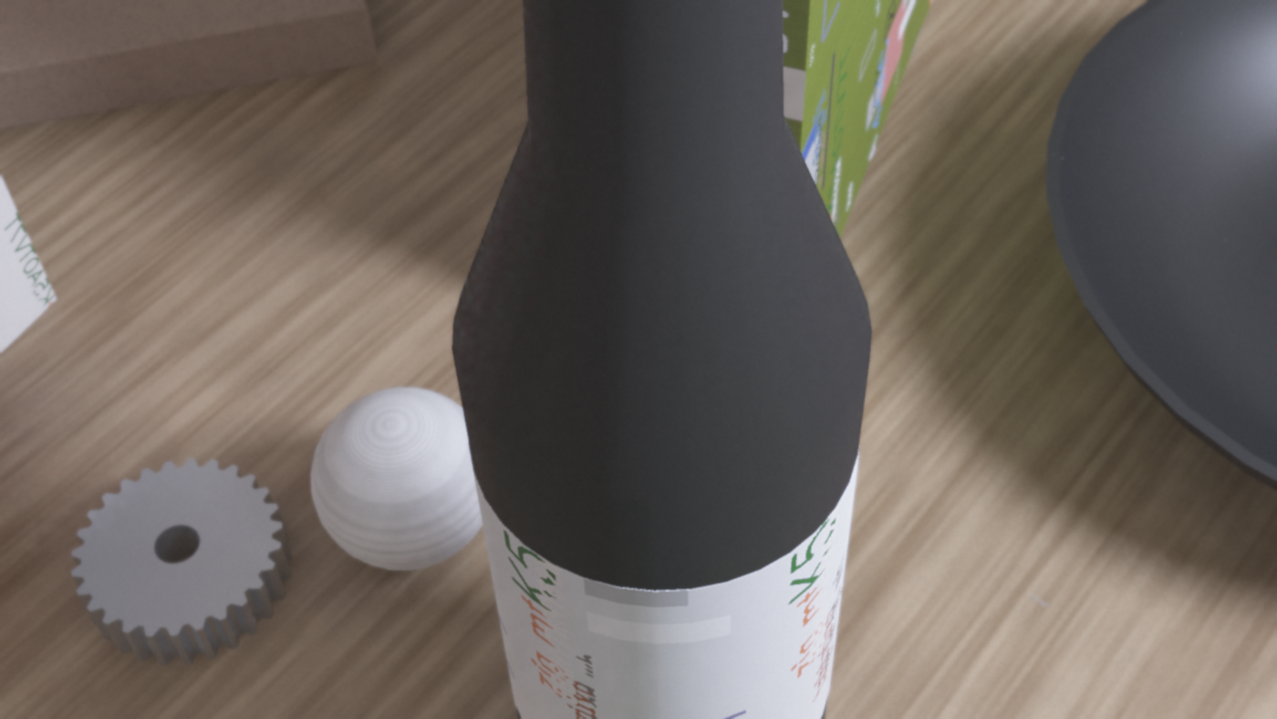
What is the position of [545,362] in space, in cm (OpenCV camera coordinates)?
(-1.2, 0.0, 22.0)

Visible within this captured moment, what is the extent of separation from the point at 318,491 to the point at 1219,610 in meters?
0.195

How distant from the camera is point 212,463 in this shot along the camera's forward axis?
15.17 inches

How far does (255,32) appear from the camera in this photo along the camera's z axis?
46.8 cm

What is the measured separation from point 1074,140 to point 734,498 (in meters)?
0.216

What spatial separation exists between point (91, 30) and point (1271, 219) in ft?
1.039

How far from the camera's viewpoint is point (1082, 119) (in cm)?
41.5

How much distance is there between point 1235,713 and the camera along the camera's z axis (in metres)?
0.354

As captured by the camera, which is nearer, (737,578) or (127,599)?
(737,578)

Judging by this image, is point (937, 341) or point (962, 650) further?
point (937, 341)

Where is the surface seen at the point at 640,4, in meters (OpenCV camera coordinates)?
(0.000, -0.037, 0.180)

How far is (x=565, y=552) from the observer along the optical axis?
24.2 cm

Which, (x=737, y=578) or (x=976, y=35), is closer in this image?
(x=737, y=578)

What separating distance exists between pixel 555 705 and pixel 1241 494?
0.184 meters

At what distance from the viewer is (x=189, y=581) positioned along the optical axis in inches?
14.42

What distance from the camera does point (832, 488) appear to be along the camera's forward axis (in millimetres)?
245

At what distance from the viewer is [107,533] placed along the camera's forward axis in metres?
0.374
